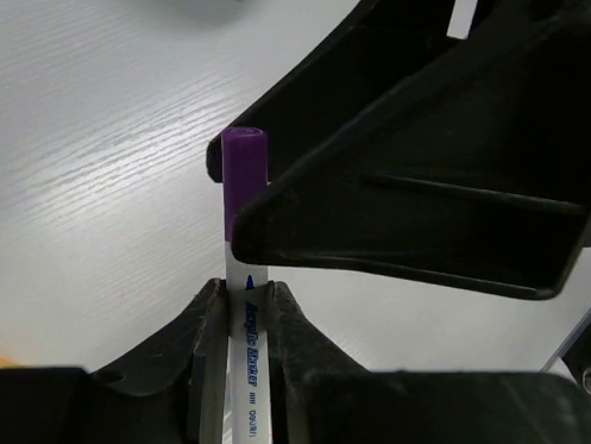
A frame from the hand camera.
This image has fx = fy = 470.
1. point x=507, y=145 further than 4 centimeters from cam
yes
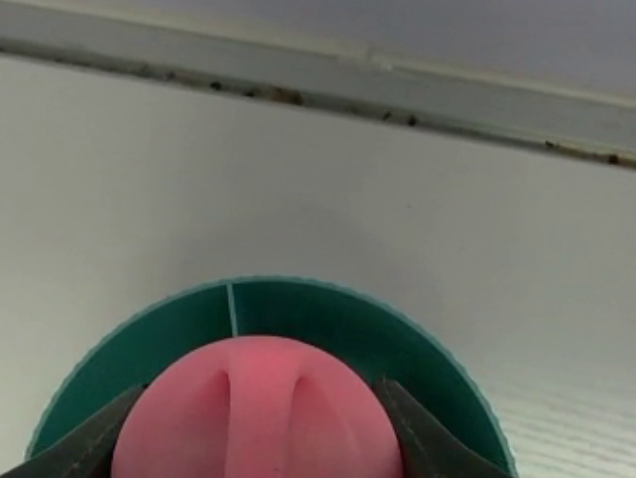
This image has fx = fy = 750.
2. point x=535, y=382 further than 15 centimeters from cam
yes
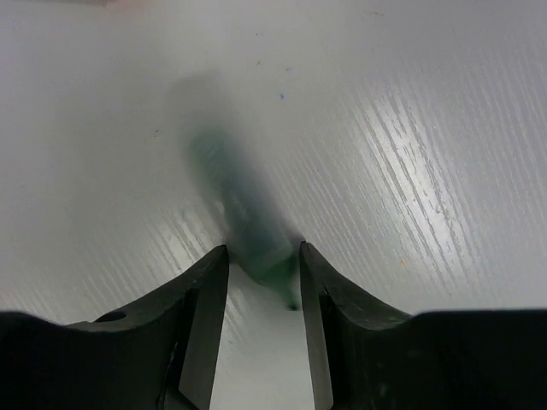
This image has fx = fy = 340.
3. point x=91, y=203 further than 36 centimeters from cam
no
